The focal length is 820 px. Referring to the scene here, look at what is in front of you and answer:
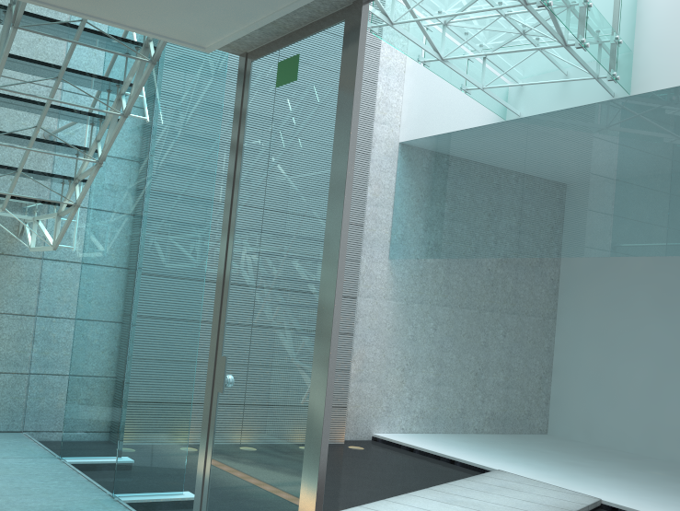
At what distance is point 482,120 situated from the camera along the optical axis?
6638 mm

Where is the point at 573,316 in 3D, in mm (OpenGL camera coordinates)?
(2409, -628, -8519)

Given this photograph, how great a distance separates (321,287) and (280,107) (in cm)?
78

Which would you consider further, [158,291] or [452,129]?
[452,129]

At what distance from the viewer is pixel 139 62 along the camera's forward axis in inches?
156

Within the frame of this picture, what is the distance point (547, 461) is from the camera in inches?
263

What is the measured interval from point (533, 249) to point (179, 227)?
3.17 m

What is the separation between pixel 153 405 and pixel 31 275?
92.4 inches

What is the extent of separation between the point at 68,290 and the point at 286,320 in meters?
2.66

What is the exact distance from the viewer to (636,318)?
26.0 ft

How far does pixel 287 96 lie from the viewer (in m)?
3.02

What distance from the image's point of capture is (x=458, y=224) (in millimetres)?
6727

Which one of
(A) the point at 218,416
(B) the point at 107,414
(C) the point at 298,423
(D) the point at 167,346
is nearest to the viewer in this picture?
(C) the point at 298,423

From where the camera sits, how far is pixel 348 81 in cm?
269

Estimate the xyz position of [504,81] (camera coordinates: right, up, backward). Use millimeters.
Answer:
(1268, 1340, -6367)

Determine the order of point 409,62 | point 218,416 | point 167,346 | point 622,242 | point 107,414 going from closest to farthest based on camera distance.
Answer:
1. point 218,416
2. point 167,346
3. point 107,414
4. point 622,242
5. point 409,62

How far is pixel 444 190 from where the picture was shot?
272 inches

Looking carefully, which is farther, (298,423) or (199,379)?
(199,379)

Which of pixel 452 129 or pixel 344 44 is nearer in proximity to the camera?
pixel 344 44

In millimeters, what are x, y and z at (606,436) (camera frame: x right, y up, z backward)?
(2590, -1763, -8019)

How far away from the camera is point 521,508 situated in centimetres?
476

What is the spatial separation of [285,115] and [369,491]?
290cm

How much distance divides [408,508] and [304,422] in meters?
2.03
